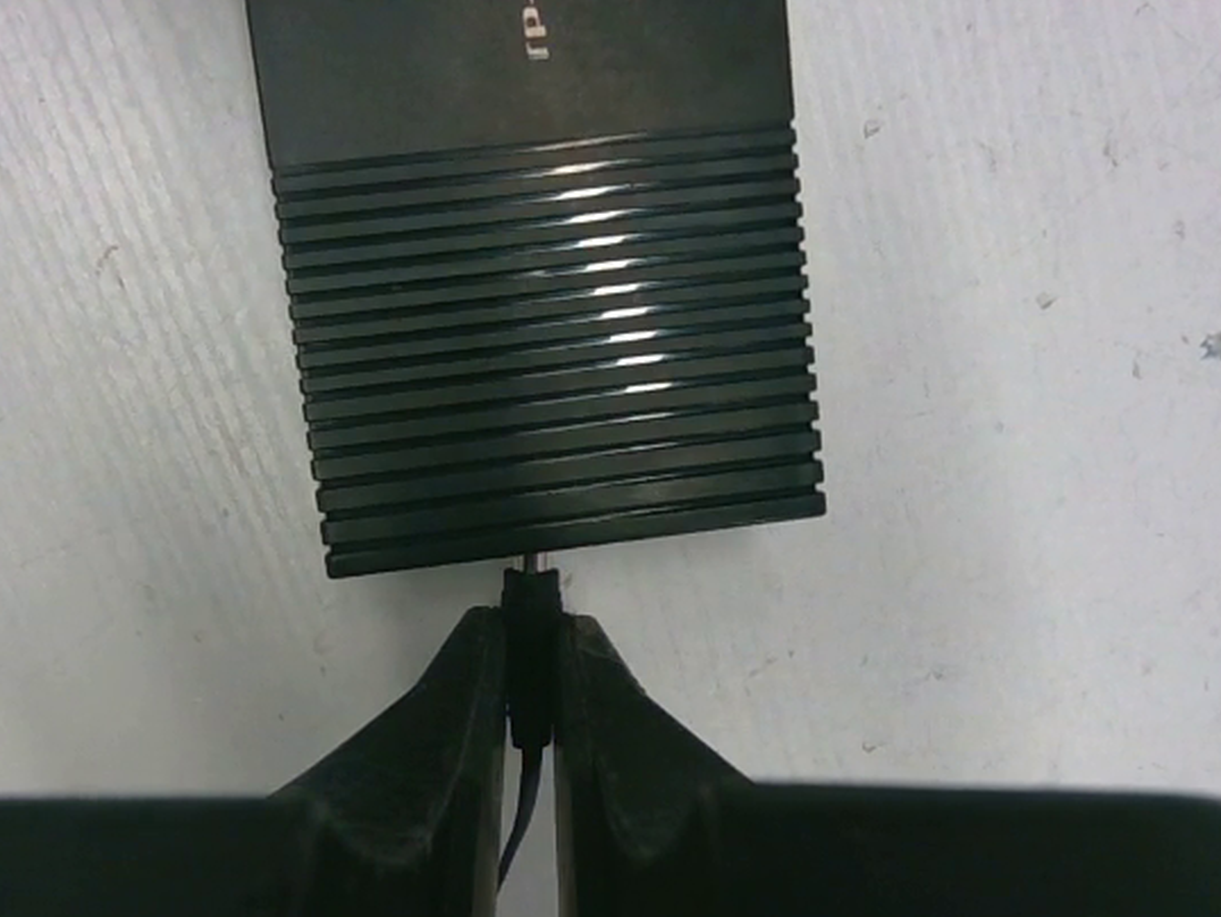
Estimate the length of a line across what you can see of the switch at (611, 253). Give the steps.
True size: about 6.4 cm
Endpoints: (286, 278), (802, 239)
Size in pixels = sqrt((802 - 286)^2 + (278 - 239)^2) = 517 px
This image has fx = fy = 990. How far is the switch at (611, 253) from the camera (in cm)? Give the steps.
Distance from the camera = focal length * true size / size in pixels = 990 * 6.4 / 517 = 12.3 cm
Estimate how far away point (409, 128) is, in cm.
11.7
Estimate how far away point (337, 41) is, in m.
0.115
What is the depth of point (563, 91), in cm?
11.8
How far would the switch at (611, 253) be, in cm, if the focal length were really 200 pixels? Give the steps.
Distance from the camera = focal length * true size / size in pixels = 200 * 6.4 / 517 = 2.5 cm
